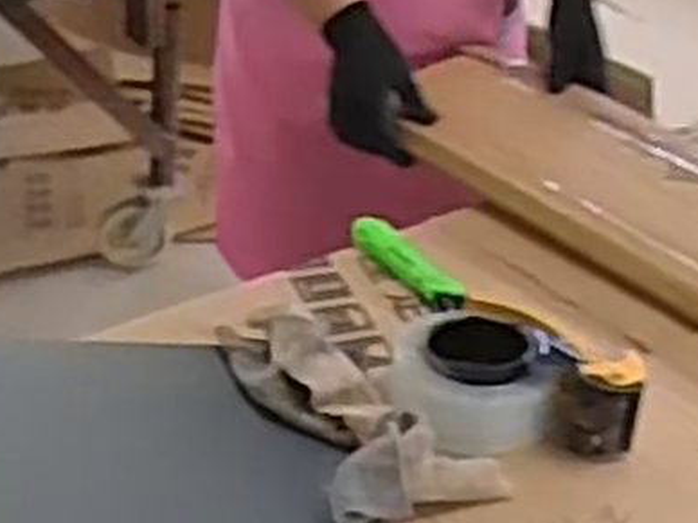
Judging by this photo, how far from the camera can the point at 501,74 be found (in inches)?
53.99

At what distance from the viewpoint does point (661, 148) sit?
4.190 ft

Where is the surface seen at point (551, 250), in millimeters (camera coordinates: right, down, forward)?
(170, -9, 1162)

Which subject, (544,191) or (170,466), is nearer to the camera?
(170,466)

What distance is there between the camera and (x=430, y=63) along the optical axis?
1.398 metres

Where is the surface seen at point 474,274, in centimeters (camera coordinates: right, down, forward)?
(10.4, 1.0, 115.1)

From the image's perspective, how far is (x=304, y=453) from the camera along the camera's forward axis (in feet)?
2.929

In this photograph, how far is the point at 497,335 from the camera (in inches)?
38.28

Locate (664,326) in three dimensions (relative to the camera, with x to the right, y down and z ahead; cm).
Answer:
(25.2, 5.1, 109.3)

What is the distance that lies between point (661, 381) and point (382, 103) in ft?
1.303

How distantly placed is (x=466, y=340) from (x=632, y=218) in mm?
280

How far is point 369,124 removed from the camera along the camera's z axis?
1.287 metres

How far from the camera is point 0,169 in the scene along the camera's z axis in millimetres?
2511

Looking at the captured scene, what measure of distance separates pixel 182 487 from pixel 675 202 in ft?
1.790

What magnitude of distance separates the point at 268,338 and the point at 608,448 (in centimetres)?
24.9

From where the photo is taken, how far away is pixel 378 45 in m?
1.276

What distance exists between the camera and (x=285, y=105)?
4.708 ft

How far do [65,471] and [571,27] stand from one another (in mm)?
728

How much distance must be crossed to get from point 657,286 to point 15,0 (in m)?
1.084
